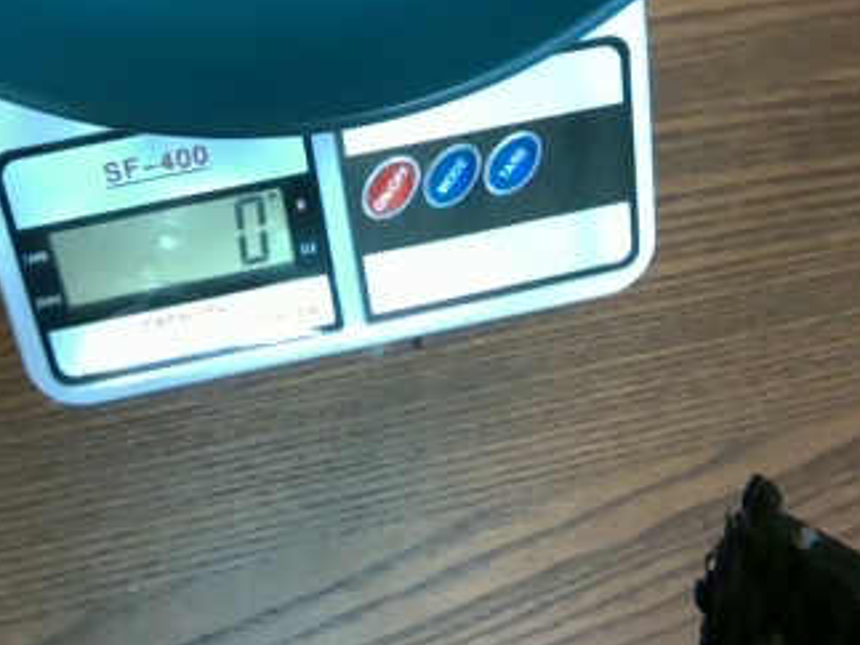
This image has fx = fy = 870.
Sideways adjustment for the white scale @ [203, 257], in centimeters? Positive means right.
-2.6

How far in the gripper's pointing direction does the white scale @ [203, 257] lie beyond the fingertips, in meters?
0.104

